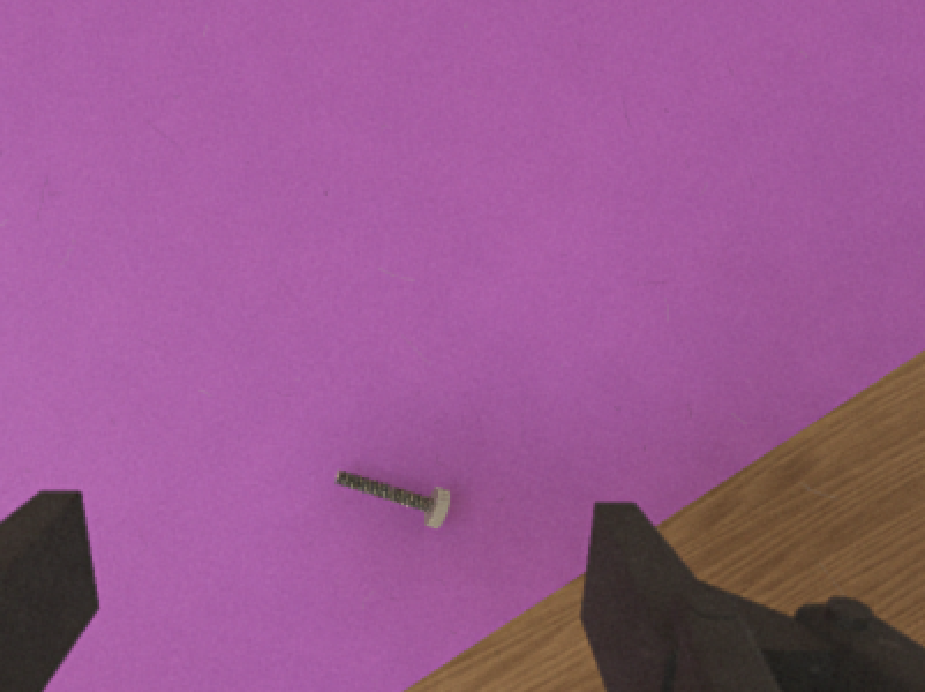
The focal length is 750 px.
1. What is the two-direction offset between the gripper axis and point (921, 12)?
Right by 185 mm, up by 101 mm.
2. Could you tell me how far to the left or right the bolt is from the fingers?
Right by 8 mm.
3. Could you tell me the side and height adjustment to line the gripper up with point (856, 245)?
Right by 162 mm, up by 27 mm.
